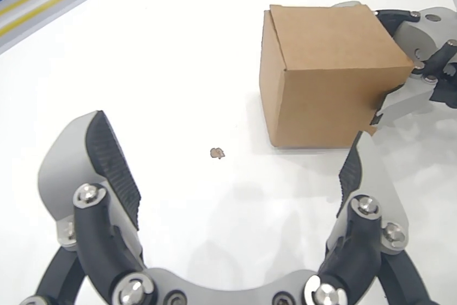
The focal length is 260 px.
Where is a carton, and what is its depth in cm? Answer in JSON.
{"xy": [326, 77], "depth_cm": 16.3}
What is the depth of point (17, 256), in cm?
17.5
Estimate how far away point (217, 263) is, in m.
0.170
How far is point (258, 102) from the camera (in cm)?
27.0
